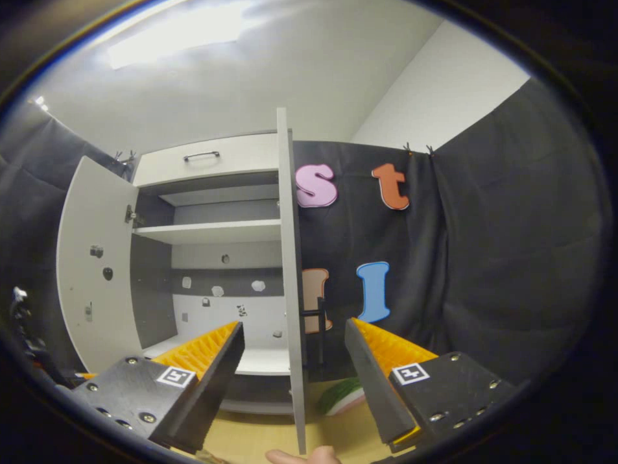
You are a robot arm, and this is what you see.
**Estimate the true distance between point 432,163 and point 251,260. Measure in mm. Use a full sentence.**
The Euclidean distance from point 432,163 to point 251,260 measures 1099 mm.

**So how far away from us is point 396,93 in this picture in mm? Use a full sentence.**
As far as I can tell, point 396,93 is 1468 mm from the camera.

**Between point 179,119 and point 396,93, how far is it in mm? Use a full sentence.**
The straight-line distance between point 396,93 and point 179,119 is 2234 mm.

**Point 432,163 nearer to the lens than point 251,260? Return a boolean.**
false

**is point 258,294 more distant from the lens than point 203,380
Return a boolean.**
true

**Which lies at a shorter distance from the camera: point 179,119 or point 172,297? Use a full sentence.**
Checking point 179,119 against point 172,297, the one with less depth is point 172,297.

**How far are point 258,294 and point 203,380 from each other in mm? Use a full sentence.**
Measured in 3D, the distance from point 258,294 to point 203,380 is 708 mm.

